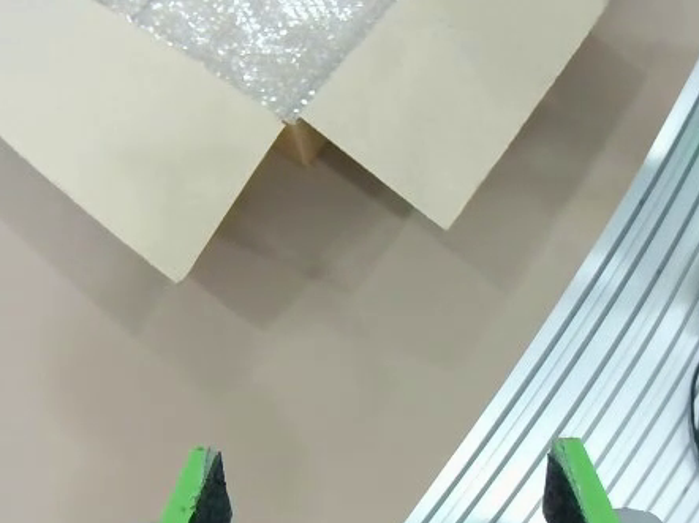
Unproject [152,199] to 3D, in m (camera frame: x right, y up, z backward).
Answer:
(-0.131, 0.042, -0.367)

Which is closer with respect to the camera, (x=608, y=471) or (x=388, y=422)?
(x=388, y=422)

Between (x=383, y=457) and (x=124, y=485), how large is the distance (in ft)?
0.696

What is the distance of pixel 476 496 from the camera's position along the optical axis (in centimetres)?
54.2

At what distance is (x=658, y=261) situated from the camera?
1.937 ft

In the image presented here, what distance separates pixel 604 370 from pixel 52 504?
0.559 metres

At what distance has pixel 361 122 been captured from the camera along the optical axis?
0.350 metres

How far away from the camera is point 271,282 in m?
0.441

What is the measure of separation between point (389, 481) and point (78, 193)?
31.2cm

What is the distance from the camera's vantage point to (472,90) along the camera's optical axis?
0.365 m

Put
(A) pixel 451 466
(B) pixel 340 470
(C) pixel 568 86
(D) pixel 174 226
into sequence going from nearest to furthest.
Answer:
1. (D) pixel 174 226
2. (B) pixel 340 470
3. (C) pixel 568 86
4. (A) pixel 451 466

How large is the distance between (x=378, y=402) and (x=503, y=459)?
208 mm

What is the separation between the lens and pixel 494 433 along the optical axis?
0.554 m

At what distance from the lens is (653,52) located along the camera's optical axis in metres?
0.471

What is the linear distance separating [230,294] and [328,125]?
0.164 metres

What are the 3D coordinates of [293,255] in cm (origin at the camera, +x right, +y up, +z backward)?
(-4.4, 0.5, -44.4)

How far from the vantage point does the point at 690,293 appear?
0.584 m

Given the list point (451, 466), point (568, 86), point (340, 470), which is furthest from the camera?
point (451, 466)

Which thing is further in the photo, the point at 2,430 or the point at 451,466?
the point at 451,466

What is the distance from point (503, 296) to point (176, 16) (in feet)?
1.223

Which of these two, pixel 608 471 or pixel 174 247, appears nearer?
pixel 174 247

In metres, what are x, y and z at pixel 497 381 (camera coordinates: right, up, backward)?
(0.114, -0.092, -0.425)

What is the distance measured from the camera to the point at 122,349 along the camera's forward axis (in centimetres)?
43.5
